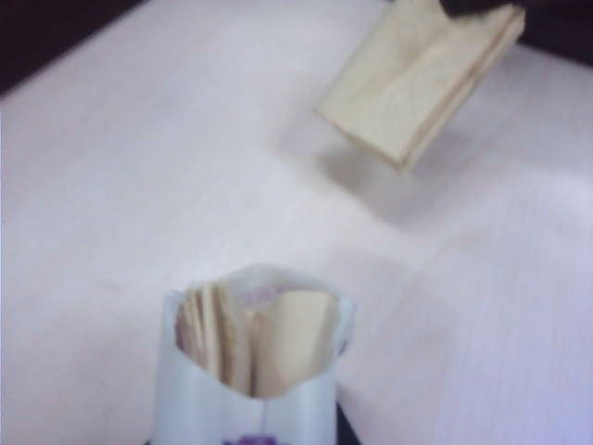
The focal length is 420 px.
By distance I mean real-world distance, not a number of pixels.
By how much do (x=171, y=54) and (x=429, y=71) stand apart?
13.6cm

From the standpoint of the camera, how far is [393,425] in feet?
0.42

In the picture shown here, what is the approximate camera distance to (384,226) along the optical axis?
16.7cm

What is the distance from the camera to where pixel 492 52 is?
0.14 m

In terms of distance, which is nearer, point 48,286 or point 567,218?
point 48,286

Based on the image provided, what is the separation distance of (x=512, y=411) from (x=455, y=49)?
0.12m

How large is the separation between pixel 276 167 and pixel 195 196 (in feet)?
0.12

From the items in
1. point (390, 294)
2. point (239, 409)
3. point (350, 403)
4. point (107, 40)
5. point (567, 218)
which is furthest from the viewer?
point (107, 40)

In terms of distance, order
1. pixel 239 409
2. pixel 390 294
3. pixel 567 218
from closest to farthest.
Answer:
1. pixel 239 409
2. pixel 390 294
3. pixel 567 218

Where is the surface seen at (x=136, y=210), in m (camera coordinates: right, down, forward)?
(-0.065, -0.005, 0.164)

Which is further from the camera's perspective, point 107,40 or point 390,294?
point 107,40

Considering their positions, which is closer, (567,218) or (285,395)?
(285,395)

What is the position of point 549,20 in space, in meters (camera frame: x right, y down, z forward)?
(0.146, -0.120, 0.250)

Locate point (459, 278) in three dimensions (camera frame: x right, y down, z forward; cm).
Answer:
(5.7, 2.0, 15.6)

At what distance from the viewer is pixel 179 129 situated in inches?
7.43

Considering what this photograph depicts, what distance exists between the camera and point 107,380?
5.08 inches

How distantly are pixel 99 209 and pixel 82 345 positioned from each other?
0.05m

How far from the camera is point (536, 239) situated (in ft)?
0.55

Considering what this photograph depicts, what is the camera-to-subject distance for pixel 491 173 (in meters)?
0.19

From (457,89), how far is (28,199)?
0.16m

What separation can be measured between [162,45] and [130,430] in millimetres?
183

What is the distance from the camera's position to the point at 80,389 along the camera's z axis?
127 millimetres

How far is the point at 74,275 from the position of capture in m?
0.15
